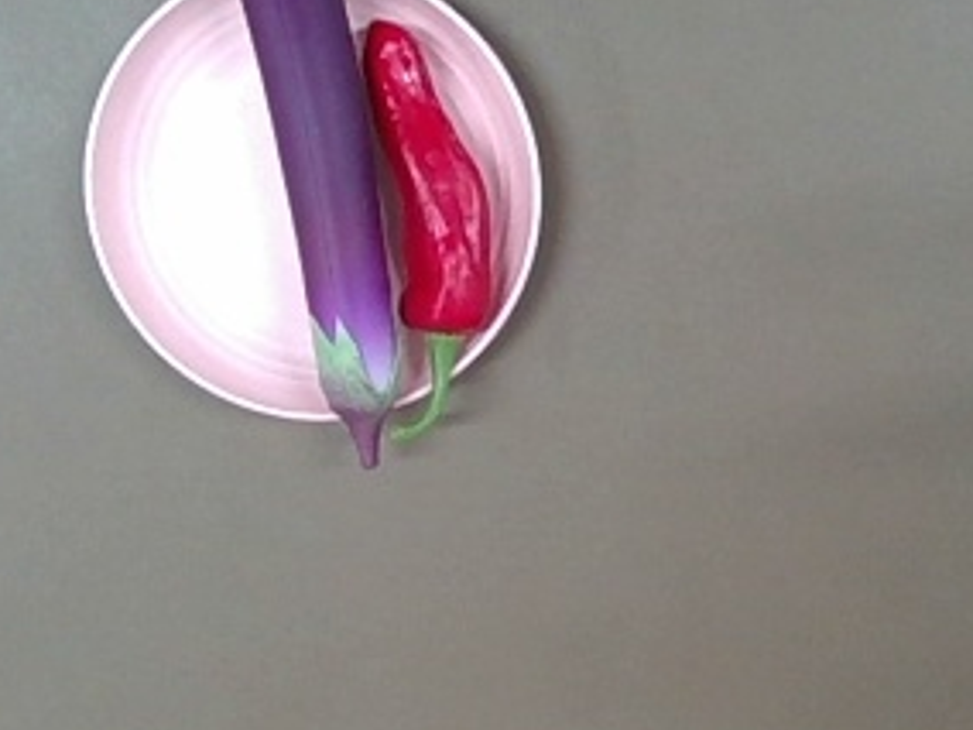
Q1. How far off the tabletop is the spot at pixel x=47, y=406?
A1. 0.0 centimetres

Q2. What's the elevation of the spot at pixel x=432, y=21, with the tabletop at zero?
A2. 1.7 centimetres

